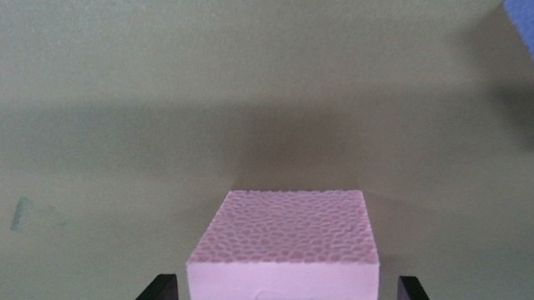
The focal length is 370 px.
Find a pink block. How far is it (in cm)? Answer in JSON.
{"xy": [283, 264], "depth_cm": 11.1}
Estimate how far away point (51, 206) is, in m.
0.174
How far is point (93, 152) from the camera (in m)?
0.165
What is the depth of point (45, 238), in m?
0.179
